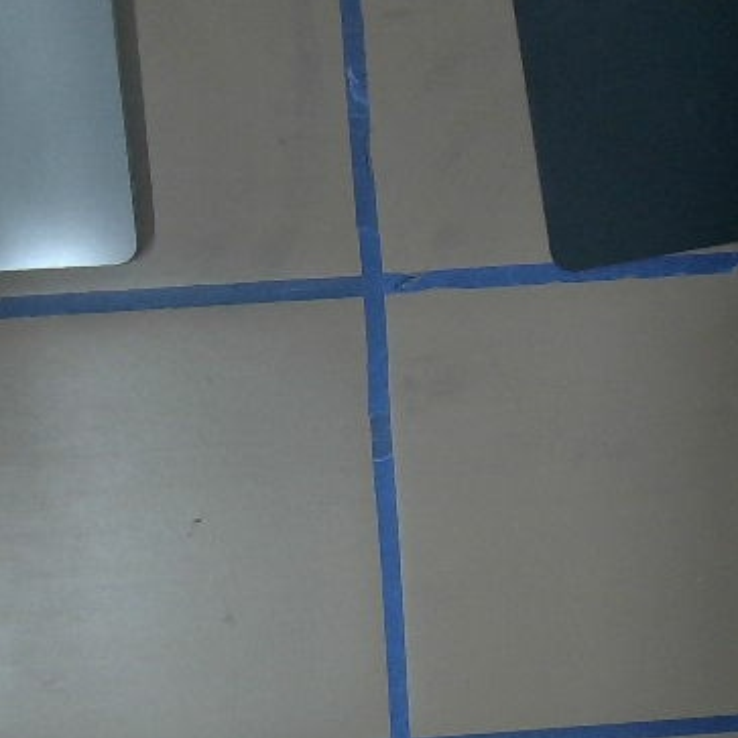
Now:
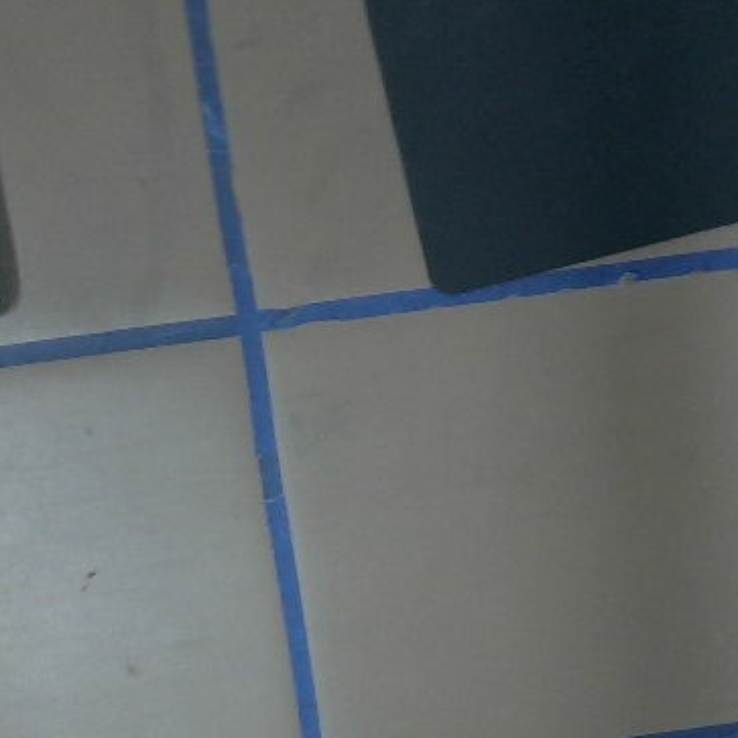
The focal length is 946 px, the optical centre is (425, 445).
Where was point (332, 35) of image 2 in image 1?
[479, 12]
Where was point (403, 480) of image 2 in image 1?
[508, 449]
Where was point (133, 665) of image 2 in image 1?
[229, 614]
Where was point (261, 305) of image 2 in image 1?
[386, 269]
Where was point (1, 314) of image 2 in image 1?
[134, 258]
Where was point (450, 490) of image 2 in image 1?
[552, 462]
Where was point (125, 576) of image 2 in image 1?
[230, 525]
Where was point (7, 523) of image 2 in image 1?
[120, 465]
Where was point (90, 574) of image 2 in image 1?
[196, 520]
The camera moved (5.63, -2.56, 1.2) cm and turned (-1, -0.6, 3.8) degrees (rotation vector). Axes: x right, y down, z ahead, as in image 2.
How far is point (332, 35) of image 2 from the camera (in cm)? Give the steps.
Same point in image 1: (479, 12)
Lens distortion: small
Without the rotation = (479, 12) rotated by (1, 0.6, -3.8) degrees = (460, -11)
Parallax in x = 460 - 332 = 128 px
Pixels from centre = 460 - 425 = 35 px
Depth = (focal length * move right - pixels from centre * move ahead) / parallax = (946 * 5.63 - 35 * 1.2) / 128 = (5325.98 - 42) / 128 = 5283.98 / 128 = 41.3 cm
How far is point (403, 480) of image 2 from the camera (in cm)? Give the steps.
Same point in image 1: (508, 449)
Lens distortion: small
Without the rotation = (508, 449) rotated by (1, 0.6, -3.8) degrees = (518, 427)
Parallax in x = 518 - 403 = 115 px
Pixels from centre = 518 - 425 = 93 px
Depth = (focal length * move right - pixels from centre * move ahead) / parallax = (946 * 5.63 - 93 * 1.2) / 115 = (5325.98 - 111.6) / 115 = 5214.38 / 115 = 45.3 cm
